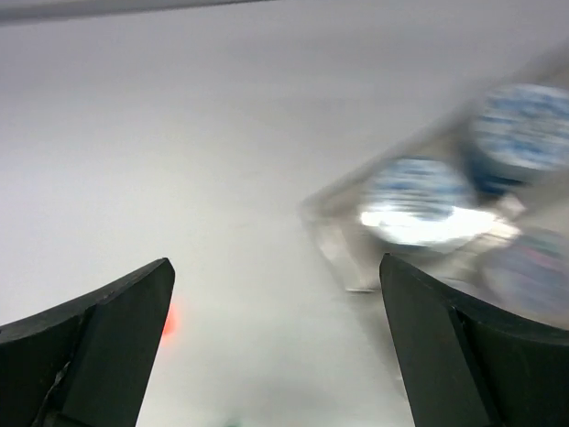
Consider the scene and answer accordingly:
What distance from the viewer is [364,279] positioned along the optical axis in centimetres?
30.3

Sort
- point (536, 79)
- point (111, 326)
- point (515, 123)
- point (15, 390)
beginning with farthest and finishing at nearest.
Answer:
point (536, 79), point (515, 123), point (111, 326), point (15, 390)

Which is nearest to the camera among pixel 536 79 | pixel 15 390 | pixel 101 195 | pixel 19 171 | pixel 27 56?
pixel 15 390

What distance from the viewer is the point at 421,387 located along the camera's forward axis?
10.4 cm

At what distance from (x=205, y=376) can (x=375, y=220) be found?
21.1cm

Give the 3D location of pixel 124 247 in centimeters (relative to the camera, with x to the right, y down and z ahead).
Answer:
(-16.4, 3.5, 37.1)

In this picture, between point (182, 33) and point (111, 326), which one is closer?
point (111, 326)

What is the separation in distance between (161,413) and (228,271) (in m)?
0.144

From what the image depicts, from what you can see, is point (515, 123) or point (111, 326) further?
point (515, 123)

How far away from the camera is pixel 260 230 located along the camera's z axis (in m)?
0.337

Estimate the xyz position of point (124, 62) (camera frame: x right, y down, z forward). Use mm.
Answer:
(-184, -173, 415)

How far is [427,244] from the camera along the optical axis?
234mm

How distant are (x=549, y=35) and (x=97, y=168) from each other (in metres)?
0.451

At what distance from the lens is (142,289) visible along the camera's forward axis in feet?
0.392

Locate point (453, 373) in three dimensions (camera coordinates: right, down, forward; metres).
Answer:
(0.039, 0.037, 0.083)

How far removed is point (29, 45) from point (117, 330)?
0.515m

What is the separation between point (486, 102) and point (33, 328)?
10.38 inches

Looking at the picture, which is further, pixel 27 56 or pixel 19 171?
pixel 27 56

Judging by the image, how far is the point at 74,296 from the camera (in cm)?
37.6

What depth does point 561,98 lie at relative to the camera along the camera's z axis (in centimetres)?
22.4

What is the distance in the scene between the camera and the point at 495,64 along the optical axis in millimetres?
309

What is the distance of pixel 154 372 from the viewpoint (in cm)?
33.8

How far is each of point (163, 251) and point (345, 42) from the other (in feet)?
0.887
